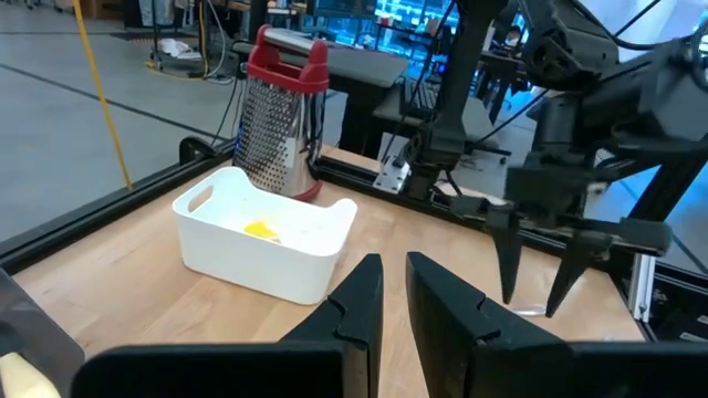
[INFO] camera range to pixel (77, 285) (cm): 37.1
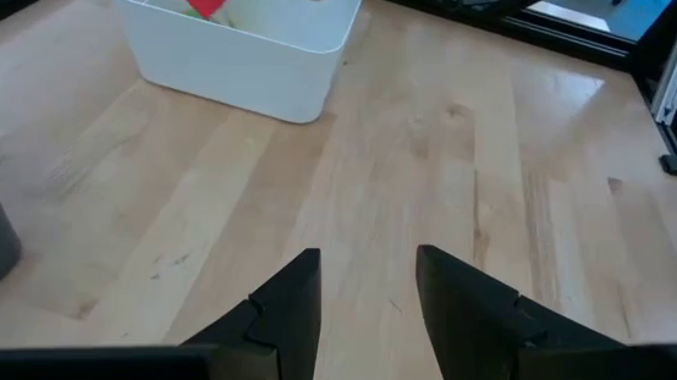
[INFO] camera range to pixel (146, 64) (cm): 34.4
